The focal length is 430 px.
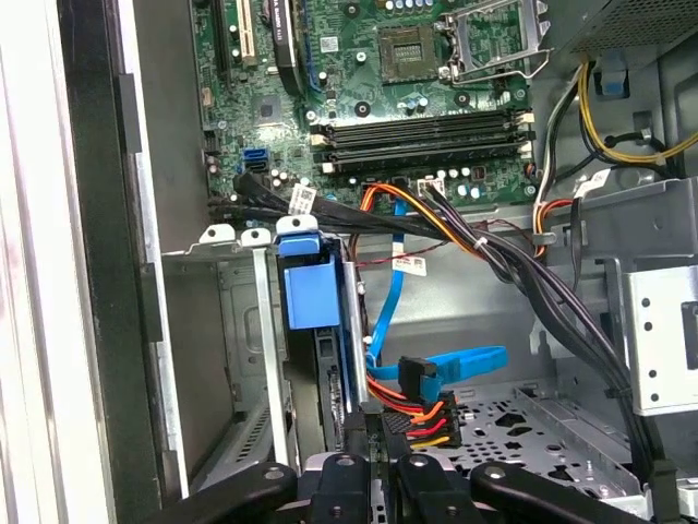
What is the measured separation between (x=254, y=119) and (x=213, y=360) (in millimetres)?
178

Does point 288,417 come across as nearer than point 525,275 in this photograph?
Yes

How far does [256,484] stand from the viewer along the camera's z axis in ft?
0.34

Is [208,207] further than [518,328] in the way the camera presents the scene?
No

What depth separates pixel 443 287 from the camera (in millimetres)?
344

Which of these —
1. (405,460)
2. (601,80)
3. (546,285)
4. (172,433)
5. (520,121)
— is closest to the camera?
(405,460)

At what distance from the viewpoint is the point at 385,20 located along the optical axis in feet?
1.06

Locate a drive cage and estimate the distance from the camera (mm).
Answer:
(235,321), 339 mm

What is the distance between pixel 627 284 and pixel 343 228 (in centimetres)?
15.1

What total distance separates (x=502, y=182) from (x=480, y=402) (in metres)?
0.17

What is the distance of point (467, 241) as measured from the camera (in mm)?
269

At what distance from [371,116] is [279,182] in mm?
86

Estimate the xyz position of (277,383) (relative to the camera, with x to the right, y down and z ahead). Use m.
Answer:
(-0.030, 0.051, 0.188)

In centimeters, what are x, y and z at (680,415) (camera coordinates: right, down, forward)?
(15.9, 7.1, 20.4)

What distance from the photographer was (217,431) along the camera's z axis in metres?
0.28

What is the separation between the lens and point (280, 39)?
0.835 feet

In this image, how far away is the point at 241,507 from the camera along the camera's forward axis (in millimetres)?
96

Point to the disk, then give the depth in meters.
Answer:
(308, 296), 0.184 meters

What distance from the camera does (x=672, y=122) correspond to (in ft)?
1.09
